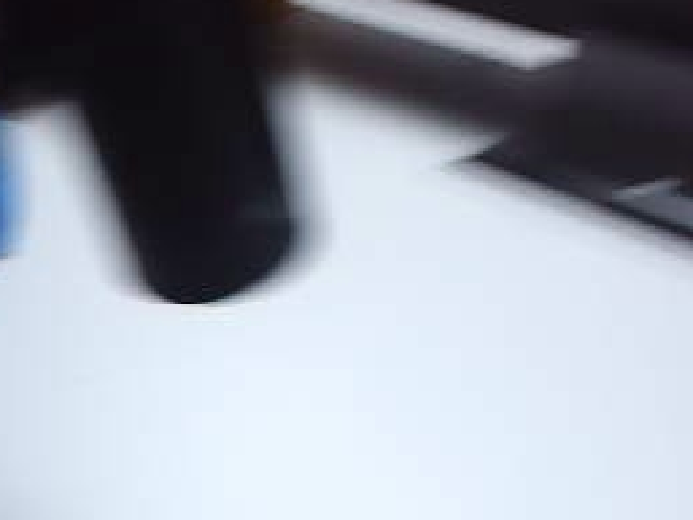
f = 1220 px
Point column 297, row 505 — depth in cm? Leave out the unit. 50.8
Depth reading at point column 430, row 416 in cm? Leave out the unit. 54.9
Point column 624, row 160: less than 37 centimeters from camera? No.
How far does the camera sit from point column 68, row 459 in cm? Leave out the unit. 54.7
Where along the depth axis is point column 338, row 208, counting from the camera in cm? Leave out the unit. 72.2
